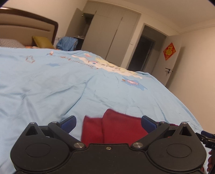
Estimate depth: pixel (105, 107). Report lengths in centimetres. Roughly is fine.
36 centimetres
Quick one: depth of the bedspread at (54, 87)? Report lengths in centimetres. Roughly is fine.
33 centimetres
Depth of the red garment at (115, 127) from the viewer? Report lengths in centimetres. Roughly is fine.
27 centimetres
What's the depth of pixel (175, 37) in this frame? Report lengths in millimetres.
1879 millimetres
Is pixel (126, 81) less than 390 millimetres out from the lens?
No
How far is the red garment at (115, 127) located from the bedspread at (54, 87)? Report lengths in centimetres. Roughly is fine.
25 centimetres
